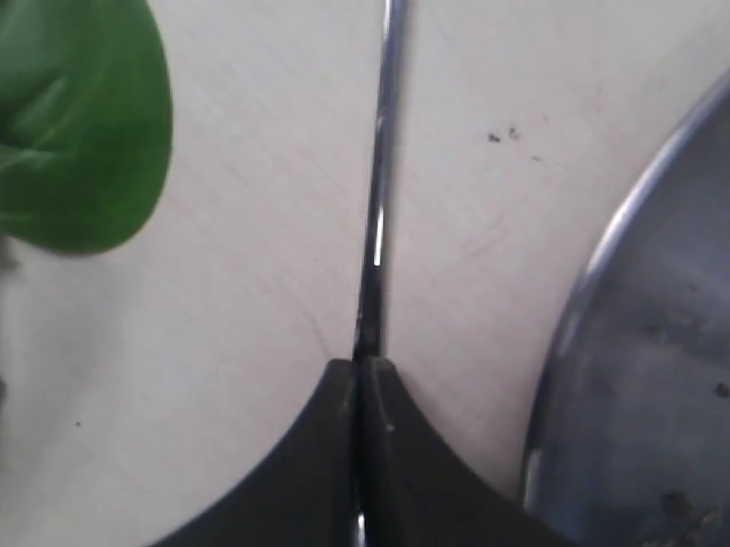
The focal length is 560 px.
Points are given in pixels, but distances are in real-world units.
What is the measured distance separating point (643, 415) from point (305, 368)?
0.236ft

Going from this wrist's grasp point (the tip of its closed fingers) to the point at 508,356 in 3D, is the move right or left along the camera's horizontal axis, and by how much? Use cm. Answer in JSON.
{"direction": "right", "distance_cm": 3.3}

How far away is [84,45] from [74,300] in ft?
0.17

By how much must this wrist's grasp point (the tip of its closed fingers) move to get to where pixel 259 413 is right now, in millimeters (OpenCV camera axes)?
(-23, 5, 8)

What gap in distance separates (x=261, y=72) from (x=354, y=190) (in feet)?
0.10

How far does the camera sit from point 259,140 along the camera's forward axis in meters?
0.12

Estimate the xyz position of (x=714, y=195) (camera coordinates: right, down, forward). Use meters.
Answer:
(0.070, -0.011, 0.113)

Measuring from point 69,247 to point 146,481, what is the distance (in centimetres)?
5.5

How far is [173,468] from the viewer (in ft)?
0.42

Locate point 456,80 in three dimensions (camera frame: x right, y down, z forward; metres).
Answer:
(0.020, -0.036, 0.119)

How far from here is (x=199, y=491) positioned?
0.424ft

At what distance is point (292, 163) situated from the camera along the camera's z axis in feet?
0.40

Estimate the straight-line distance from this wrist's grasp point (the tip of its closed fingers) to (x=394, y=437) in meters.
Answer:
0.04

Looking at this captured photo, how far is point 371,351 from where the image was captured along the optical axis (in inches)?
4.85

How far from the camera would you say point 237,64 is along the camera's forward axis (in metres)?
0.12

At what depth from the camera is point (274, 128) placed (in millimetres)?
120

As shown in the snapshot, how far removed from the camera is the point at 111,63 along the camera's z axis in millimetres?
110

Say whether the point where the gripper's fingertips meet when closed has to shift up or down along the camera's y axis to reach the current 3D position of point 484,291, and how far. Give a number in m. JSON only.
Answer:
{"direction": "up", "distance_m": 0.023}

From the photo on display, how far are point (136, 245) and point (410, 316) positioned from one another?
0.06 meters

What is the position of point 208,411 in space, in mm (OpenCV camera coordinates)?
(-35, 37, 127)

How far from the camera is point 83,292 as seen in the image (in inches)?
4.76

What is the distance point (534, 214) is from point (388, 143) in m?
0.04
